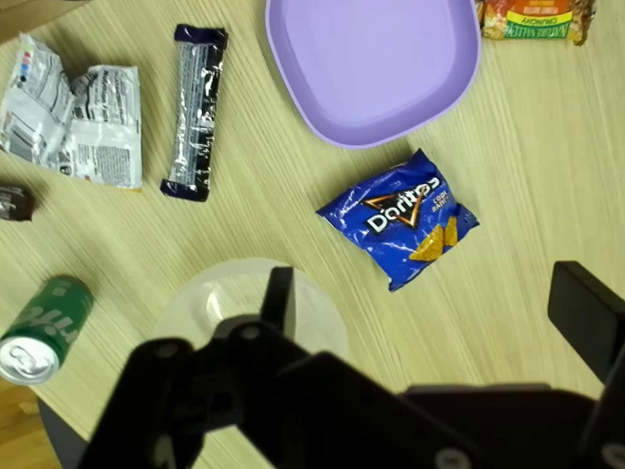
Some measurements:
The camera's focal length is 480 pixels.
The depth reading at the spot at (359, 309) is 59.0 centimeters.
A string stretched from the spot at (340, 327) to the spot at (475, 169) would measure 22.9 centimeters.
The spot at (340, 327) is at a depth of 50.4 centimeters.
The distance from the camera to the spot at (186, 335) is 54.2 centimeters.
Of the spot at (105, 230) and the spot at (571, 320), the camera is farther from the spot at (105, 230).
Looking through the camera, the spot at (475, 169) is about 52.4 centimeters away.
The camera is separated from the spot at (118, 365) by 58.3 centimeters.
